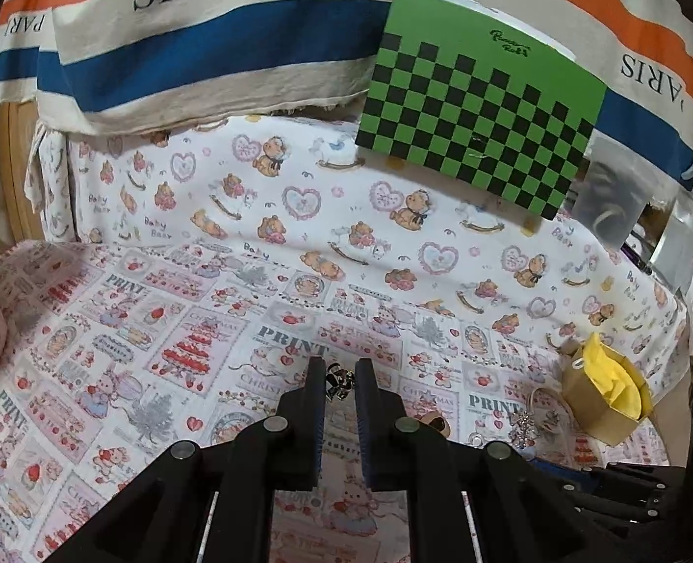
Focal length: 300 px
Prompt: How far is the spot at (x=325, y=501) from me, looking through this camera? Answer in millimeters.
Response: about 131 mm

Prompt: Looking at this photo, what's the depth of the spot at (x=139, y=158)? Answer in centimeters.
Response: about 26.0 cm

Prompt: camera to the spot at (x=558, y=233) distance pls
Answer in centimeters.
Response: about 23.0 cm

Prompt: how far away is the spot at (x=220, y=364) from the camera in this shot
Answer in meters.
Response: about 0.187 m

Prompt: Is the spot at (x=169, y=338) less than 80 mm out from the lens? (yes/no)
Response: no

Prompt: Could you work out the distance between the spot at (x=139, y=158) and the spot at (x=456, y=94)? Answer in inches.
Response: about 12.7 in

